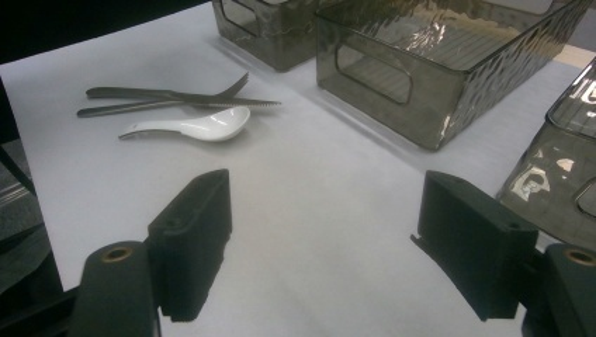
1. what is distance of the white spoon near (204, 127) to the camera
Round it.
About 29 centimeters.
2. Checking: how far is the white spoon near (204, 127) from the knife near (232, 103)? Round it.
About 4 centimeters.
3. Given the knife near (232, 103) and the surface at (475, 291), return the one closer to the camera.
The surface at (475, 291).
4. Is the camera closer to the surface at (458, 91) than to the surface at (591, 162)?
No.
5. I'd like to know which is nearer the camera: the surface at (259, 41) or the surface at (308, 308).
The surface at (308, 308).
6. What distance separates the surface at (350, 177) from the camera? Round it.
About 25 centimeters.
7. In the actual world, the surface at (259, 41) is how far from the surface at (308, 308)? Round it.
About 29 centimeters.
8. Distance of the surface at (506, 245) from the lens? Round it.
About 7 centimeters.
